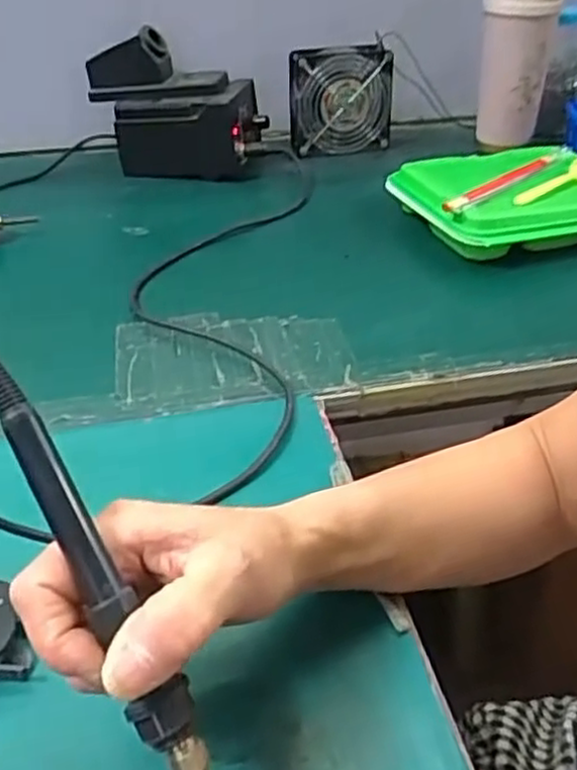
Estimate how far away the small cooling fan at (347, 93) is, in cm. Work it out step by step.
Endpoints: (342, 46), (342, 155)
Physical span ≈ 13.2 cm
Span in pixels = 155 - 46 = 109 px
Focal length ≈ 750 px
Distance from the camera = focal length × physical span / span in pixels = 750 × 13.2 / 109 = 90.8 cm
